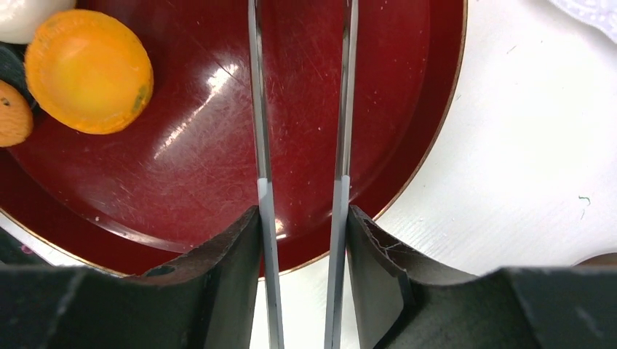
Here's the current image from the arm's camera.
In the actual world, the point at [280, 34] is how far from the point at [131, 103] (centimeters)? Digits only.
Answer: 9
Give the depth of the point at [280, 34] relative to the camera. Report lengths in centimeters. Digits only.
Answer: 19
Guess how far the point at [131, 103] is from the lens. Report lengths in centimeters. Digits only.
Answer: 17
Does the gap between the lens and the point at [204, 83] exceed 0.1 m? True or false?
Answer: True.
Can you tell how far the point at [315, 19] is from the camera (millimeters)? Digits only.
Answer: 188
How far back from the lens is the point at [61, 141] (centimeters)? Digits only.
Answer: 20
